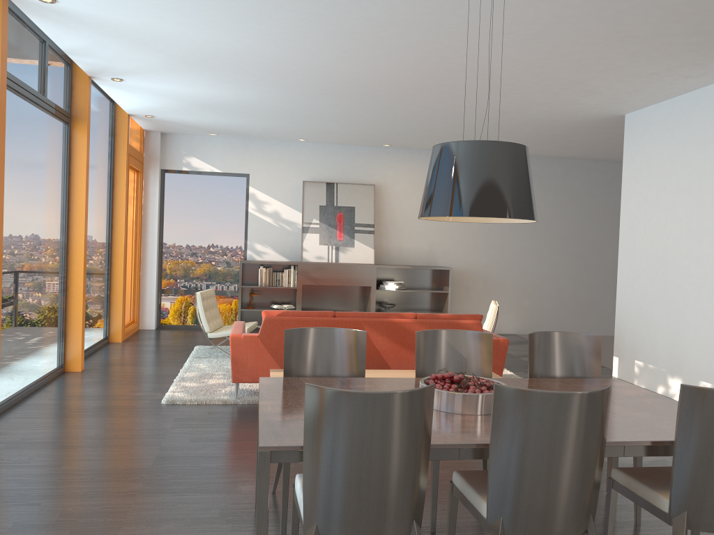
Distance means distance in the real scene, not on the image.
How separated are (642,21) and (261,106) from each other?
4.60 metres

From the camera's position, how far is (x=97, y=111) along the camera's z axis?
767 centimetres

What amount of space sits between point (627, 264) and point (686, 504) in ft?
17.2

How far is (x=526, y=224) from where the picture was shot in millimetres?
10924

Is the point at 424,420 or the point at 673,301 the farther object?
the point at 673,301

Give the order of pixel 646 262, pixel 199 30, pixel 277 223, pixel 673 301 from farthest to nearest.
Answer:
pixel 277 223 > pixel 646 262 > pixel 673 301 > pixel 199 30

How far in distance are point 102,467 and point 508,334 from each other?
824cm

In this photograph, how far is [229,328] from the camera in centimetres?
773

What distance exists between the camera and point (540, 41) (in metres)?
4.94

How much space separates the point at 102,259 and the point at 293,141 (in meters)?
3.67

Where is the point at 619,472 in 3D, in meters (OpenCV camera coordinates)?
(1.19, 0.96, 2.81)

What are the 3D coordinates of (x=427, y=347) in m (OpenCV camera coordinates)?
(0.42, 0.51, 3.70)

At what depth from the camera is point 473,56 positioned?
5.40 metres

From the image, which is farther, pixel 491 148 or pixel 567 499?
pixel 491 148

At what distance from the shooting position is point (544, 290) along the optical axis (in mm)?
11011

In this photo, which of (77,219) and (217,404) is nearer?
(217,404)

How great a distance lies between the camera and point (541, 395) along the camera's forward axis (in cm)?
220

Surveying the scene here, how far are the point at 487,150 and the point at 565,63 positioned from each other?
3270 mm

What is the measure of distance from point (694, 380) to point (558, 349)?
10.1ft

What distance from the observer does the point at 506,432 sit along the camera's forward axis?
2266 mm

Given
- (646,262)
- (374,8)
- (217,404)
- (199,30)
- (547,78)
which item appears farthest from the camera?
(646,262)

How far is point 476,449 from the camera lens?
7.91 feet

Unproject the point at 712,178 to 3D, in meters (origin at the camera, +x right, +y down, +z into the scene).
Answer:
(3.41, -0.80, 5.92)
